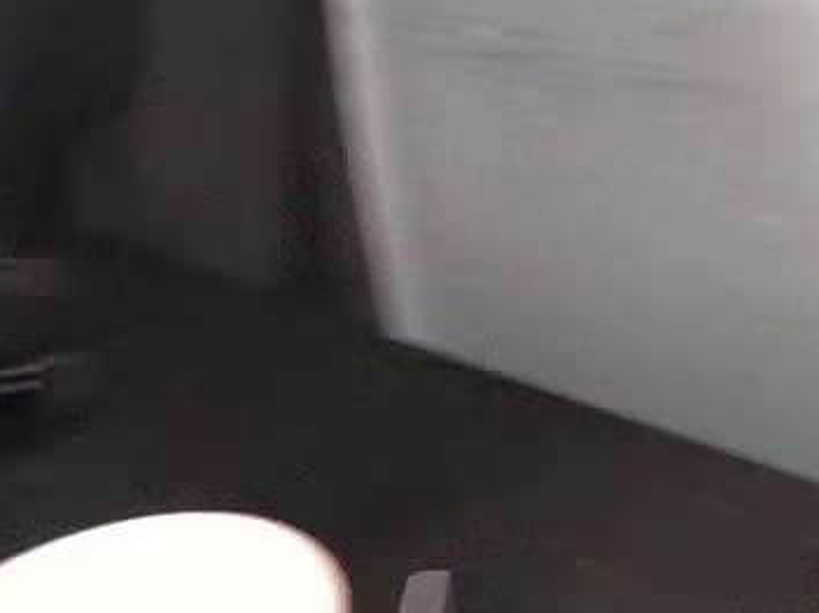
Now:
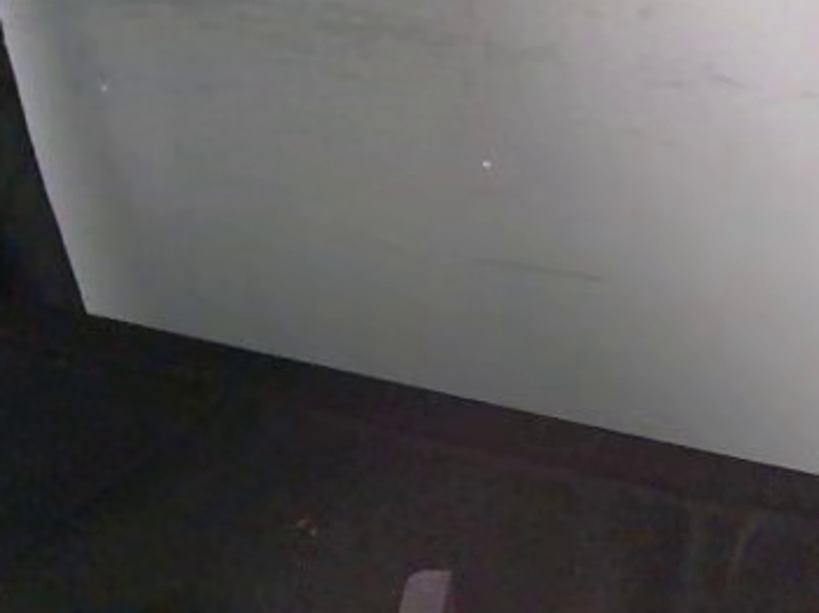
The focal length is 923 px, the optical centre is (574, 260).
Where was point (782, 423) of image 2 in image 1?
out of view
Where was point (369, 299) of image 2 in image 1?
[644, 341]
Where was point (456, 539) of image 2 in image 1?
[725, 597]
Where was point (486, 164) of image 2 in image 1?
[768, 218]
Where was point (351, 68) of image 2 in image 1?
[642, 121]
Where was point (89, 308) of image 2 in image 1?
[395, 327]
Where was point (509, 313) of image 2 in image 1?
[782, 367]
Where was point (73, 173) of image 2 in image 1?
[391, 206]
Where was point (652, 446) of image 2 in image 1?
out of view
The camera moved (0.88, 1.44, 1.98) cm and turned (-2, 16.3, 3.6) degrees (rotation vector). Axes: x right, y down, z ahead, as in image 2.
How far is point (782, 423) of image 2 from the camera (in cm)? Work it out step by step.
Match in image 1: out of view, so can't triangulate
Depth ~ 78.3 cm
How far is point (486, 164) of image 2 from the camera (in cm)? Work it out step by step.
Match in image 1: (768, 218)
Lens distortion: small
Corrected for the turn = (768, 218) rotated by (2, -16.3, -3.6) degrees = (499, 183)
Shift in y = 183 - 164 = 19 px
Pixels from centre = 183 - 260 = -77 px
Depth = (focal length * move down - pixels from centre * move ahead) / shift = (923 * 1.44 - (-77) * 1.98) / 19 = (1329.12 - (-152.46)) / 19 = 1481.58 / 19 = 78.0 cm
